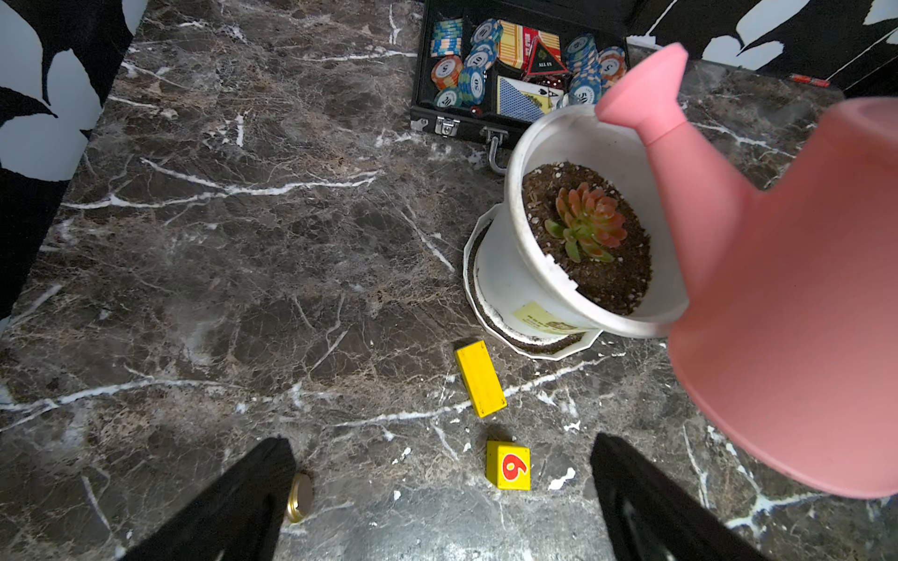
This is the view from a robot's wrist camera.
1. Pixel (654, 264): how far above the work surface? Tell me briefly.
Measured up from the work surface, pixel (654, 264) is at 9.0 centimetres.
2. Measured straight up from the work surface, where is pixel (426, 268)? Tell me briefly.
Measured up from the work surface, pixel (426, 268) is at 0.0 centimetres.
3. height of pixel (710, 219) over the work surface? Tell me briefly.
Relative to the work surface, the height of pixel (710, 219) is 19.8 centimetres.
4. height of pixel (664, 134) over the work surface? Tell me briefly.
Measured up from the work surface, pixel (664, 134) is at 20.4 centimetres.
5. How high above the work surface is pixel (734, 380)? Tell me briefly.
Relative to the work surface, the height of pixel (734, 380) is 19.2 centimetres.
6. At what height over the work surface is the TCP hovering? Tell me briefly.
The fingertips are 20.2 centimetres off the work surface.
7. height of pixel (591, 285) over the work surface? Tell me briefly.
Pixel (591, 285) is 9.1 centimetres above the work surface.
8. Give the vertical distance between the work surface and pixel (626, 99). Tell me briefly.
Pixel (626, 99) is 20.6 centimetres above the work surface.
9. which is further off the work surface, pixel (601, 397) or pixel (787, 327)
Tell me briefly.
Of pixel (601, 397) and pixel (787, 327), pixel (787, 327) is higher.
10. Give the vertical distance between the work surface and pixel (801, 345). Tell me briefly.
Relative to the work surface, the height of pixel (801, 345) is 21.6 centimetres.
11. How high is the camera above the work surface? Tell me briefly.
The lens's height over the work surface is 30.7 centimetres.
